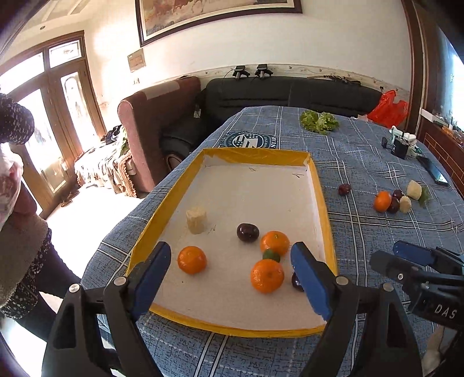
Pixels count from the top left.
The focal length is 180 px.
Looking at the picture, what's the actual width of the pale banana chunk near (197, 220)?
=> 29 mm or so.
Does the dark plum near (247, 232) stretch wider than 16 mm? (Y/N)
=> Y
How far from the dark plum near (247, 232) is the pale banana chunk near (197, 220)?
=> Roughly 69 mm.
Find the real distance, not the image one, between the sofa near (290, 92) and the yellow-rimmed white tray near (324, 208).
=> Somewhere around 1421 mm.
